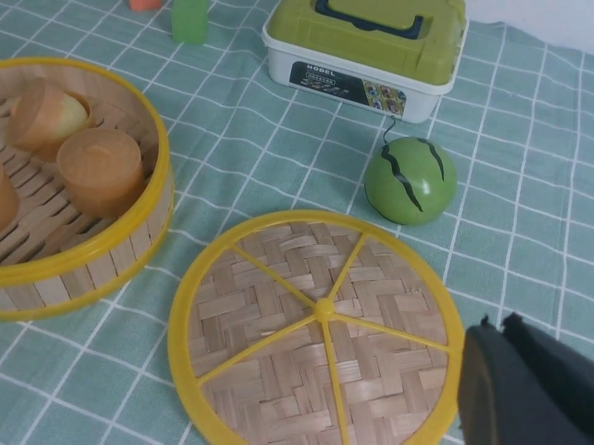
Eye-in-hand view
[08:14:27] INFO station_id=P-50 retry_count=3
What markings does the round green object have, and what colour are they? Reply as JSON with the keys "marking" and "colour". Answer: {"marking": "wavy stripes", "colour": "dark green"}
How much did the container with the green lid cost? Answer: Can't tell from the photo.
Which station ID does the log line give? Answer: The station ID is P-50.
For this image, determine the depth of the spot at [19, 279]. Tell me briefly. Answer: 35.9 centimeters.
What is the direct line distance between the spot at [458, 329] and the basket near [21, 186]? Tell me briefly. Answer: About 35.5 centimeters.
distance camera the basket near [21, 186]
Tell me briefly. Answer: I'd say 44.3 centimeters.
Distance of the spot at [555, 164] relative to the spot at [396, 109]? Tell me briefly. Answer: Close to 16.0 centimeters.
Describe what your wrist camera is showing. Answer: A round woven lid with a yellow rim lies on a green checked surface, near a yellow-rimmed basket holding brown objects, a round green striped object and a white container with a green lid.
